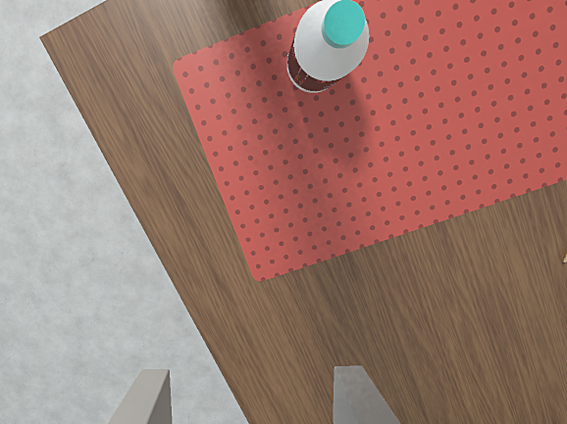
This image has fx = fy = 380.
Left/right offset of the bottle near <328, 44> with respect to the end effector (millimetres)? My estimate is 61 mm to the right.
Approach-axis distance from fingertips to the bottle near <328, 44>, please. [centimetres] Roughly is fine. It's 21 cm.
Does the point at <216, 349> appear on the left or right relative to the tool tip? Left, as far as I can tell.
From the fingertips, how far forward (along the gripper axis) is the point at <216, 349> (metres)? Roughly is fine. Roughly 0.39 m ahead of the tips.
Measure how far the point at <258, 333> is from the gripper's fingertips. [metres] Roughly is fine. I'd put it at 0.42 m.
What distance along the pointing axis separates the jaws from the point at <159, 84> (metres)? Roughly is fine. The point at <159, 84> is 0.37 m ahead.
